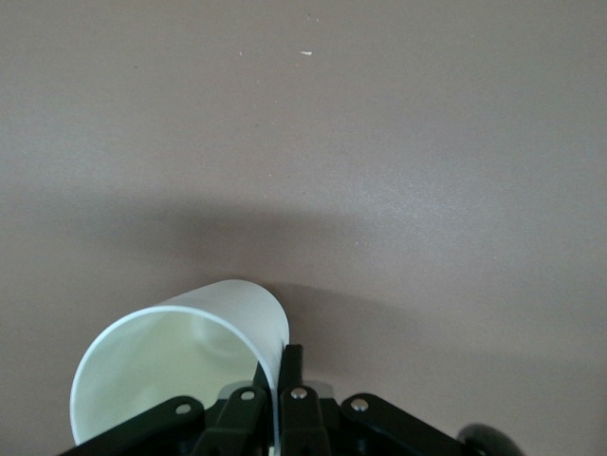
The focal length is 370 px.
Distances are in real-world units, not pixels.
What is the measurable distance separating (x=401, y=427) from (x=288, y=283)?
0.13 metres

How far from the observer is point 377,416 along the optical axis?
0.338 feet

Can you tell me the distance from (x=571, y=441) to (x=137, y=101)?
326 millimetres

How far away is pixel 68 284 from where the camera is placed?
0.23 metres

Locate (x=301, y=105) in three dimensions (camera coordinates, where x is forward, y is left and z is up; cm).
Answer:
(21.6, 0.3, 7.3)

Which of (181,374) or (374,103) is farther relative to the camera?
(374,103)

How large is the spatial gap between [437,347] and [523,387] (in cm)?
5.5

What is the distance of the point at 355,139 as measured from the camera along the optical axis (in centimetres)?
21.5

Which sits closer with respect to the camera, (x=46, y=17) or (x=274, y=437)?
(x=274, y=437)

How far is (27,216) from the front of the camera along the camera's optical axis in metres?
0.23

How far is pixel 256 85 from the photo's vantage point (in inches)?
8.55

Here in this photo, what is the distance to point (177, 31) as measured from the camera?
0.718ft

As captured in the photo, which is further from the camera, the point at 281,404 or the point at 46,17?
the point at 46,17

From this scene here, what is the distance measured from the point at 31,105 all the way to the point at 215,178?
0.12 meters

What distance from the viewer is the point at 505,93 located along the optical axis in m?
0.21

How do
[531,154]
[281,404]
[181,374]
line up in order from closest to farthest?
[281,404] → [181,374] → [531,154]

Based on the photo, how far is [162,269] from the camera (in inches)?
8.73

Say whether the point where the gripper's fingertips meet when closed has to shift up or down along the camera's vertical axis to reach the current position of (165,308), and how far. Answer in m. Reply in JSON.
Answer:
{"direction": "up", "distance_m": 0.033}

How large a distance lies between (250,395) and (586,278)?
20.4 cm

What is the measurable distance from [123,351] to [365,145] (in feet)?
0.53

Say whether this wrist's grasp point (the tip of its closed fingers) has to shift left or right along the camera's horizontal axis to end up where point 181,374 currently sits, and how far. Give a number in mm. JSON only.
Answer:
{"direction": "left", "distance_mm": 49}

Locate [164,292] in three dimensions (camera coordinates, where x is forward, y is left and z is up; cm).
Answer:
(22.2, 8.6, -3.8)

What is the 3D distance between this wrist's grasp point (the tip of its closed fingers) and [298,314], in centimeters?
5.6

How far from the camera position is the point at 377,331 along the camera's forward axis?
216 millimetres

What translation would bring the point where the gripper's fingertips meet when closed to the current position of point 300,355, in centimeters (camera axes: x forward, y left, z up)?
(-1.7, -0.8, 0.9)

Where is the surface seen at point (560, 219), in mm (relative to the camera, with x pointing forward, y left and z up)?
(210, -147, 6)

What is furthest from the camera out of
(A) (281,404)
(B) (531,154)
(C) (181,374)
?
(B) (531,154)
